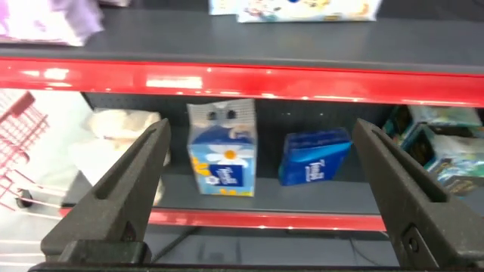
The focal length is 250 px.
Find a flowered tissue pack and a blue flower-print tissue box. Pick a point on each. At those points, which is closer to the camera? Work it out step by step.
Flowered tissue pack: at (255, 14), depth ≈ 35.9 cm
Blue flower-print tissue box: at (222, 140), depth ≈ 49.7 cm
Comparison: 35.9 < 49.7
Closer to the camera: flowered tissue pack
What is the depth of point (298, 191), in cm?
64.5
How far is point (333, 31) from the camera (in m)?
0.355
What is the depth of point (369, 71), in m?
0.298
